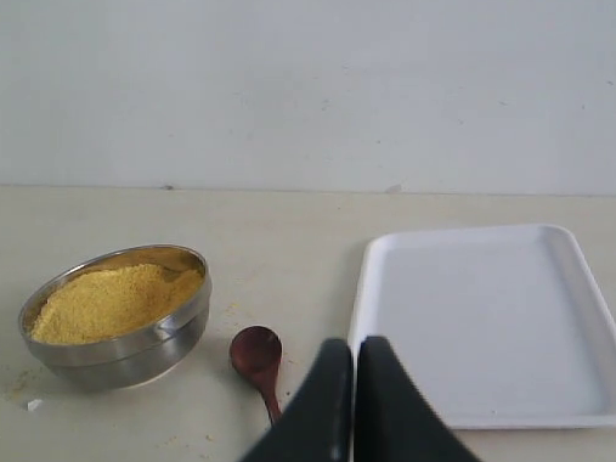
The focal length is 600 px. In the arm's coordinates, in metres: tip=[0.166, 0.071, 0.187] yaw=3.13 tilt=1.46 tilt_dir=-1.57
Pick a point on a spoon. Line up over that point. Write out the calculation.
Spoon: at (256, 348)
Where the gripper would land: below the image
Error right in the image ~ -0.105 m
Error up in the image ~ 0.278 m
Image right, in the arm's axes = (cos(yaw), sin(yaw)) = (cos(3.13), sin(3.13)) = (-1.000, 0.012)
Image up, in the arm's axes = (-sin(yaw), cos(yaw)) = (-0.012, -1.000)
Move = error right * image right + error up * image up = -0.105 * (-1.000, 0.012) + 0.278 * (-0.012, -1.000) = (0.102, -0.279) m
Target = tip + move = (0.166, 0.071) + (0.102, -0.279) = (0.268, -0.208) m
Length of the move = sqrt(0.102**2 + (-0.279)**2) = 0.297 m
Lined up already (within 0.02 m)? 0.297 >= 0.02, so no
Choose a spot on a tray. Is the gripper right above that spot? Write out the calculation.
Tray: at (495, 317)
Where the gripper would land: below the image
Error right in the image ~ 0.084 m
Error up in the image ~ 0.299 m
Image right, in the arm's axes = (cos(yaw), sin(yaw)) = (cos(3.13), sin(3.13)) = (-1.000, 0.012)
Image up, in the arm's axes = (-sin(yaw), cos(yaw)) = (-0.012, -1.000)
Move = error right * image right + error up * image up = 0.084 * (-1.000, 0.012) + 0.299 * (-0.012, -1.000) = (-0.088, -0.298) m
Target = tip + move = (0.166, 0.071) + (-0.088, -0.298) = (0.078, -0.227) m
Length of the move = sqrt((-0.088)**2 + (-0.298)**2) = 0.311 m
Lined up (within 0.02 m)? 0.311 >= 0.02, so no
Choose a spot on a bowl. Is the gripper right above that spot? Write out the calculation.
Bowl: at (126, 360)
Where the gripper would land: below the image
Error right in the image ~ -0.184 m
Error up in the image ~ 0.239 m
Image right, in the arm's axes = (cos(yaw), sin(yaw)) = (cos(3.13), sin(3.13)) = (-1.000, 0.012)
Image up, in the arm's axes = (-sin(yaw), cos(yaw)) = (-0.012, -1.000)
Move = error right * image right + error up * image up = -0.184 * (-1.000, 0.012) + 0.239 * (-0.012, -1.000) = (0.181, -0.241) m
Target = tip + move = (0.166, 0.071) + (0.181, -0.241) = (0.347, -0.170) m
Length of the move = sqrt(0.181**2 + (-0.241)**2) = 0.301 m
Lined up (within 0.02 m)? 0.301 >= 0.02, so no
